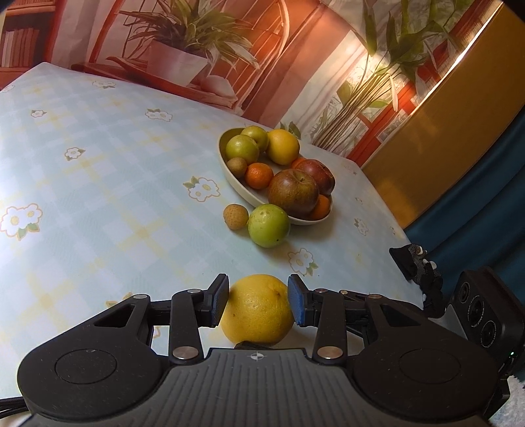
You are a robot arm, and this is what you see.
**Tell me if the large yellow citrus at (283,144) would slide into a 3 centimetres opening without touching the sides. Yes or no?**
No.

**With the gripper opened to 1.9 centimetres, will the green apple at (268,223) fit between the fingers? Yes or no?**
No.

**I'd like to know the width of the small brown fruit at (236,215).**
~2.6 centimetres.

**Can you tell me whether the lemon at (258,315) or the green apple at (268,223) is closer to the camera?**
The lemon.

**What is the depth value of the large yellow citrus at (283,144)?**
~37.1 centimetres.

